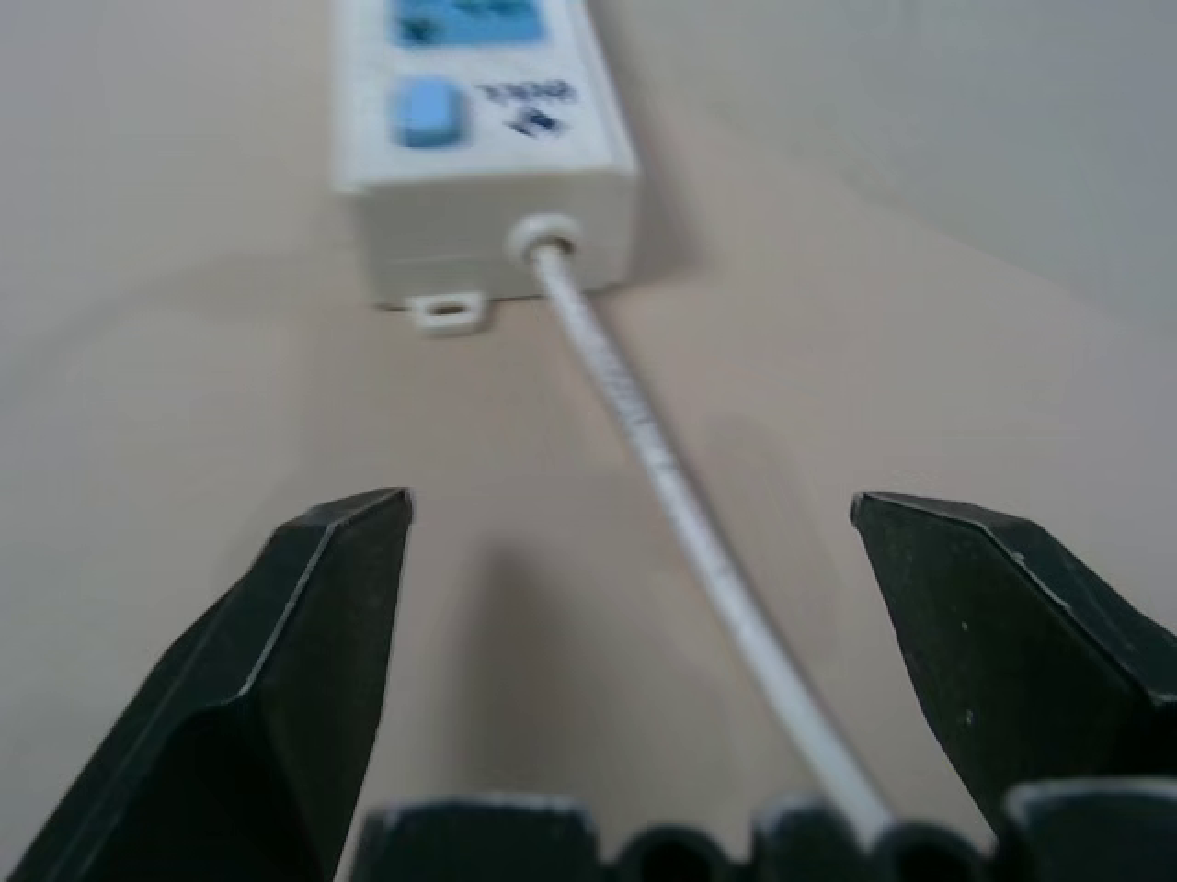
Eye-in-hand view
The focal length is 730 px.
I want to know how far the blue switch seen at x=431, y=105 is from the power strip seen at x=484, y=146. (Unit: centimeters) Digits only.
1.3
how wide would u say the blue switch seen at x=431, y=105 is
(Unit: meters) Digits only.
0.013
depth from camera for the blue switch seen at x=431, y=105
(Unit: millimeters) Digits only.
138
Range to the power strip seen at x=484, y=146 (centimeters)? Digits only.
13.9
